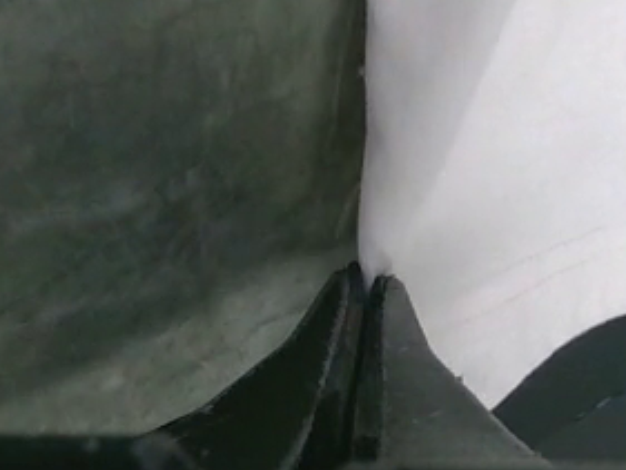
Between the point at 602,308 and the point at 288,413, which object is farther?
the point at 602,308

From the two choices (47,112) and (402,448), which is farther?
(47,112)

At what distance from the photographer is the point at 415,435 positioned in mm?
81

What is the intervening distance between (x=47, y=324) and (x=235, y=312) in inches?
1.41

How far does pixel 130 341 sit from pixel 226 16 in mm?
61

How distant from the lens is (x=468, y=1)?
0.147 m

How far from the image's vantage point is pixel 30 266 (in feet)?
0.466

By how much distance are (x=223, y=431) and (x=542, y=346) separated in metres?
0.135

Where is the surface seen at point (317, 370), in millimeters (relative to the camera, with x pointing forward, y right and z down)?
(100, 1, 15)

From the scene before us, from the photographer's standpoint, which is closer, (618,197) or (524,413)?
(618,197)

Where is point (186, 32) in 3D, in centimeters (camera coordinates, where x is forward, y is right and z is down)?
(13.5, -1.9, -3.1)

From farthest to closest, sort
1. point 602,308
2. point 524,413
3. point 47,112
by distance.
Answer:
point 524,413
point 602,308
point 47,112

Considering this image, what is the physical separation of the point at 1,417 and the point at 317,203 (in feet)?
0.217

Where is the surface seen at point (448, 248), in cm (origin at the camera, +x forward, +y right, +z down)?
(17.2, 2.7, 0.3)

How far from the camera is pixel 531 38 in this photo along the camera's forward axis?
161 mm

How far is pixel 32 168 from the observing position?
0.134 meters

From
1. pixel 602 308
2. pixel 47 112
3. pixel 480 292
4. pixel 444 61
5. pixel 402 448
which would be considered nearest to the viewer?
pixel 402 448

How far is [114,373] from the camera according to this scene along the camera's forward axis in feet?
0.534

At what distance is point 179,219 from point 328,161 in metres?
0.030

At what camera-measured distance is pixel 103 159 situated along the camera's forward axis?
0.456 ft

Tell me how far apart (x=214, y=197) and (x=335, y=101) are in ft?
0.090

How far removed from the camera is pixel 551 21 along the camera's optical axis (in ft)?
0.530

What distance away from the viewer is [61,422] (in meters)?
0.162
